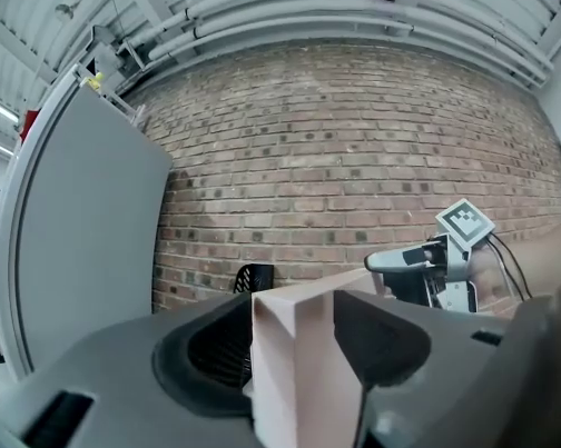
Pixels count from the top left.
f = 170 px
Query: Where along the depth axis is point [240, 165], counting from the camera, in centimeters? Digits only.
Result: 67.1
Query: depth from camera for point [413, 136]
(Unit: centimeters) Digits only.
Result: 54.4
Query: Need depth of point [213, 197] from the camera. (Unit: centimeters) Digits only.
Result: 67.0
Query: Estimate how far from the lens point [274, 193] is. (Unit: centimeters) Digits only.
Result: 61.9
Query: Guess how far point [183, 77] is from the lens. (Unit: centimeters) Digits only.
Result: 94.5
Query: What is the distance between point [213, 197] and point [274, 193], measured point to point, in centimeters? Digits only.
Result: 26.2
